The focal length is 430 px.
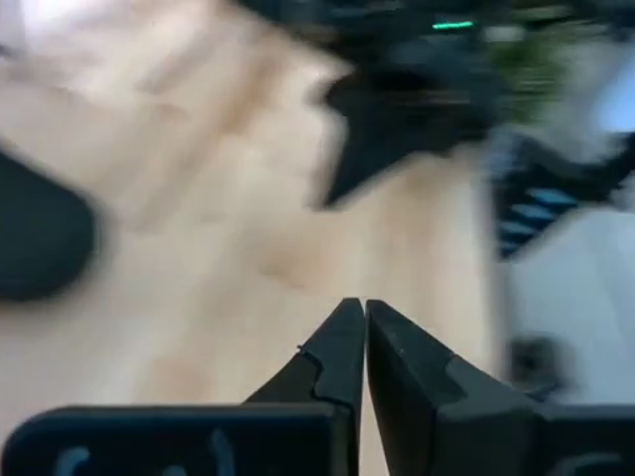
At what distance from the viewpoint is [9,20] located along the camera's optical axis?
1.223ft

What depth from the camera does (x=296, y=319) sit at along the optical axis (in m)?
0.317

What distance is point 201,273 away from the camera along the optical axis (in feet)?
1.006

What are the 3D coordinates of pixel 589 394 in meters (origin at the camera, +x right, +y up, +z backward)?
(1.113, -0.642, -1.711)

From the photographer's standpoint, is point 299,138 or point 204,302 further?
point 299,138

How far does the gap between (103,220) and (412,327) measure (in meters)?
0.273

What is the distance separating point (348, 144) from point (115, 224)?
0.567ft

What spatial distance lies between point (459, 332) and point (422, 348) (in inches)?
12.97

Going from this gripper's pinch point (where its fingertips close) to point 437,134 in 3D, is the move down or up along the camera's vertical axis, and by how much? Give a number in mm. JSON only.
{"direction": "up", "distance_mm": 79}

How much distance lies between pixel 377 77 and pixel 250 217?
165 millimetres

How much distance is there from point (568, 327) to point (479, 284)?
70.66 inches

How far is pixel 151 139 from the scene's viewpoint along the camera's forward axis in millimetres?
360

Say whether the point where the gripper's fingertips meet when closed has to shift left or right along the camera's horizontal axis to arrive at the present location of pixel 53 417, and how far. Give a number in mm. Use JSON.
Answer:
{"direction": "left", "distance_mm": 34}

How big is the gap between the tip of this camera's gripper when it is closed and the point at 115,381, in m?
0.195

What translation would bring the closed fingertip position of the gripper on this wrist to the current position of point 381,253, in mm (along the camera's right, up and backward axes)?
(48, 6, -291)

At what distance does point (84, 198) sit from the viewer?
11.72 inches

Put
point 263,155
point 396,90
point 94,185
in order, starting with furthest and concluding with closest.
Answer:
1. point 263,155
2. point 94,185
3. point 396,90

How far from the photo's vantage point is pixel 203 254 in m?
0.316

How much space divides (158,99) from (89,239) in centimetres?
16.6

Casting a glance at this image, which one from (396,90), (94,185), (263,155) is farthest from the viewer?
(263,155)

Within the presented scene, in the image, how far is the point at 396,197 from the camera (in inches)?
18.29

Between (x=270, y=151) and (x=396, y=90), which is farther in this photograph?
(x=270, y=151)

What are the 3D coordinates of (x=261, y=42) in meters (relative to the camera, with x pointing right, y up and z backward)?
(-0.069, 0.239, -0.526)

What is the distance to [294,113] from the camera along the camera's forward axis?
46.9 cm

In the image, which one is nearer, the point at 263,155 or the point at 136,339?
the point at 136,339

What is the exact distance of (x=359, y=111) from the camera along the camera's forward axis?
25.3 cm

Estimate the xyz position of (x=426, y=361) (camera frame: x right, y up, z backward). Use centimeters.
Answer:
(1.8, -2.0, -7.0)
